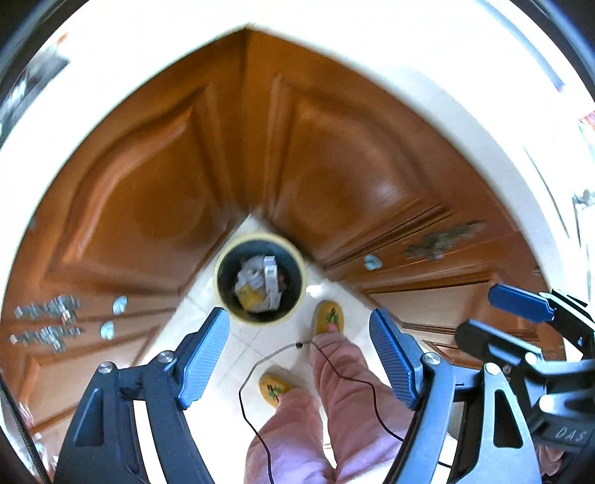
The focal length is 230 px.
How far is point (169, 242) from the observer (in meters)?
0.388

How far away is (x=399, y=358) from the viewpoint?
7.3 cm

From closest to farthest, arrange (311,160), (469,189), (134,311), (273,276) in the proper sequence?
(469,189) → (311,160) → (134,311) → (273,276)

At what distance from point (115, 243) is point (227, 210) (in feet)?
1.206

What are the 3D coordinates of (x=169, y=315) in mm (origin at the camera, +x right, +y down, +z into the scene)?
(-422, 211, 663)

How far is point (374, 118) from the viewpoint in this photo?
19.0cm

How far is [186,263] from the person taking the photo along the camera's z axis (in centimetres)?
54.5

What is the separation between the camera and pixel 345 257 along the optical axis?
553 mm

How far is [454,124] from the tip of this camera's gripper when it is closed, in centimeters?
18.8

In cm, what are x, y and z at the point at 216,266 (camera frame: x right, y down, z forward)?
(-20.1, 3.8, 55.9)

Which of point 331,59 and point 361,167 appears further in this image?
point 361,167

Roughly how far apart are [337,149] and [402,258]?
224 mm

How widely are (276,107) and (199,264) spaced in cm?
53.5

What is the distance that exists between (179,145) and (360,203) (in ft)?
0.880

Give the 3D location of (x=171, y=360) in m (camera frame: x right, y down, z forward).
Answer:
(-0.046, 0.040, 0.069)

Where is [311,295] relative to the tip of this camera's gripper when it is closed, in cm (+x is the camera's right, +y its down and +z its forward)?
(5.2, 11.6, 66.2)

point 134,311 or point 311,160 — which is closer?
point 311,160

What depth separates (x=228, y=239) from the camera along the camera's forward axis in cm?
78.1

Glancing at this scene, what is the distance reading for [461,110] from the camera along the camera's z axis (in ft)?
0.385

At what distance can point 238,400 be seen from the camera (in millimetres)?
682

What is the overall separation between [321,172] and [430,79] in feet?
0.750

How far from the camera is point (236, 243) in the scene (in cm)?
57.4

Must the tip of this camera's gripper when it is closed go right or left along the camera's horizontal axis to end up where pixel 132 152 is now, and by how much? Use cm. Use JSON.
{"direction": "left", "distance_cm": 16.6}

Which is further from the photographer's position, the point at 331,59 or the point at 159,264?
the point at 159,264

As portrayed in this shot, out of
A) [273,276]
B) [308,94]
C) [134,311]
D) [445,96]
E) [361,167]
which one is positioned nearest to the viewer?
[445,96]

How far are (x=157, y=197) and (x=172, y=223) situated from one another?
94 millimetres

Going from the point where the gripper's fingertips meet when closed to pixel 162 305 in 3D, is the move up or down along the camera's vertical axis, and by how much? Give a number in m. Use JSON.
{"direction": "down", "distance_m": 0.114}
